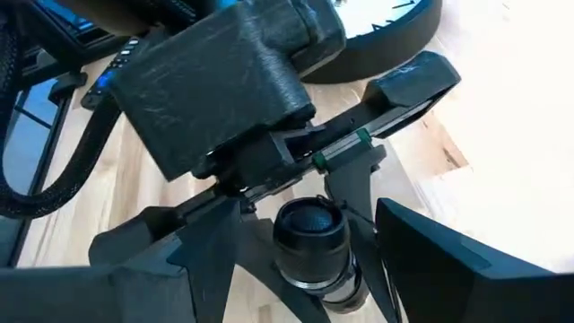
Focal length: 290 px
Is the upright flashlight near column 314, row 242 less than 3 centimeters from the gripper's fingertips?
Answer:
yes
